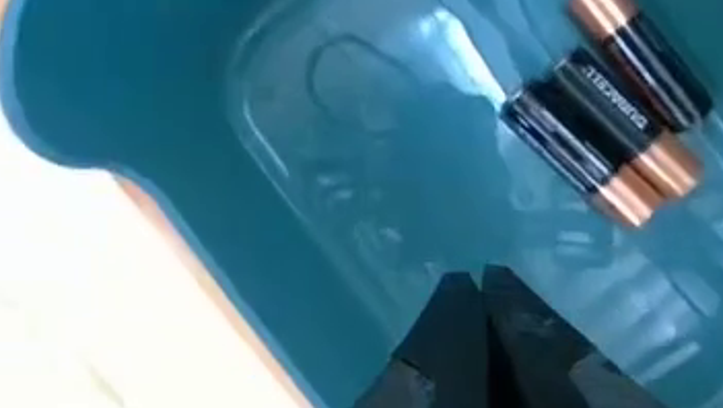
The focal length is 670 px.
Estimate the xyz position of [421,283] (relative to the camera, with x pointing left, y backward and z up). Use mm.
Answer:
(-18, -196, -23)

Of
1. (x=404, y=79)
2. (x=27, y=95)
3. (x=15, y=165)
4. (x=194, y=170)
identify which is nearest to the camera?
(x=27, y=95)

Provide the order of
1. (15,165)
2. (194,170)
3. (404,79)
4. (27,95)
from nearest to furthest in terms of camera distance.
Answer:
(27,95) < (194,170) < (404,79) < (15,165)

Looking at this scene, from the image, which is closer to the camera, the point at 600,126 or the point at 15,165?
the point at 600,126

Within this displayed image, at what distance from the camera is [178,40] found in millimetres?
164

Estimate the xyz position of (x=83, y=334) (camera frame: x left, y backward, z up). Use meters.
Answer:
(0.087, -0.214, -0.041)

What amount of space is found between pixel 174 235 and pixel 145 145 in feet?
0.19

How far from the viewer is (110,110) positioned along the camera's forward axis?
0.471 feet

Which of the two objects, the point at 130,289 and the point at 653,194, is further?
the point at 130,289

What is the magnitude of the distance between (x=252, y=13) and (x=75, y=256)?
94 mm

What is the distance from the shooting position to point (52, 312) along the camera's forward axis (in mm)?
214

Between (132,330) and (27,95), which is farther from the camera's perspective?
(132,330)

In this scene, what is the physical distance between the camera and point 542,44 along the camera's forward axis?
0.598 feet

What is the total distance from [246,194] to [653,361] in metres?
0.12

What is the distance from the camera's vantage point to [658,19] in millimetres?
172

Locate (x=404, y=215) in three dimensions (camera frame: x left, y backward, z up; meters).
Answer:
(-0.013, -0.194, -0.003)

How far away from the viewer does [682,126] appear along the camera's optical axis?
17.0 centimetres

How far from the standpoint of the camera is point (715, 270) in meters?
0.18

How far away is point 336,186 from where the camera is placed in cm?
19.5

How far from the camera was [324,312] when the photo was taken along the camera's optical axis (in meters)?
0.18

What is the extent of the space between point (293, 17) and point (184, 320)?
0.319 ft

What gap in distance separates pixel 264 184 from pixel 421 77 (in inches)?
2.12

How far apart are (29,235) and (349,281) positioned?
101 mm
